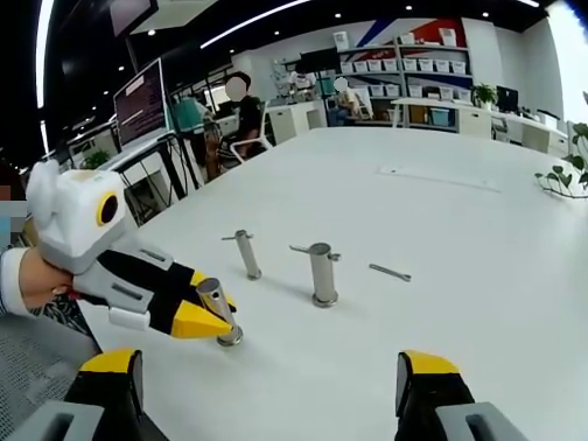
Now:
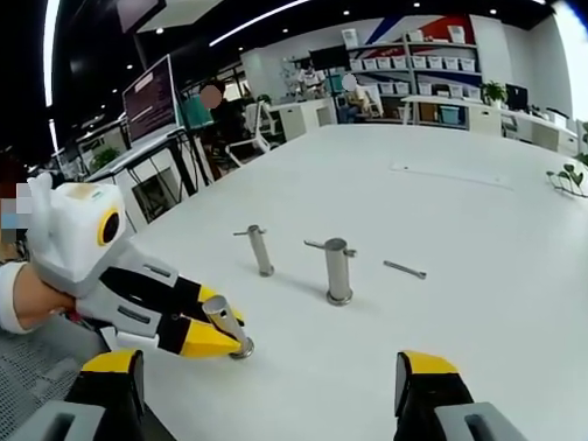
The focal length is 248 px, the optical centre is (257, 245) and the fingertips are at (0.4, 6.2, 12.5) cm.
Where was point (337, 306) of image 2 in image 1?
[323, 308]
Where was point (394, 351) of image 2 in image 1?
[395, 352]
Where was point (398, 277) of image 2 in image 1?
[383, 279]
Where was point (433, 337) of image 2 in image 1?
[420, 338]
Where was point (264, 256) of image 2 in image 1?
[251, 260]
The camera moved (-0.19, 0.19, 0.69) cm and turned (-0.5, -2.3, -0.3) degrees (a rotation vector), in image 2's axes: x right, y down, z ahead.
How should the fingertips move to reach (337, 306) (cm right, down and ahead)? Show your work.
In image 1: (323, 308)
Lens distortion: small
Corrected for the turn = (323, 308) rotated by (0.5, 2.3, 0.3) degrees = (333, 307)
Parallax in x = 333 − 337 = -4 px, too small to triangulate
Estimated depth ≈ 22.5 cm
Right of the camera ≈ 7.8 cm
Down from the camera ≈ 5.8 cm
Offset = (right, down, depth) − fingertips = (7.8, 5.8, 22.5) − (0.4, 6.2, 12.5) = (7.4, -0.4, 10.0) cm
Would closing now pinch that exact spot? no
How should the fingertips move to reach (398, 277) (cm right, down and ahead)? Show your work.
In image 1: (383, 279)
Lens distortion: too large to triangulate
Estimated depth ≈ 22.9 cm
Right of the camera ≈ 14.8 cm
Down from the camera ≈ 3.3 cm
Offset = (right, down, depth) − fingertips = (14.8, 3.3, 22.9) − (0.4, 6.2, 12.5) = (14.4, -2.9, 10.4) cm
Would closing now pinch that exact spot? no
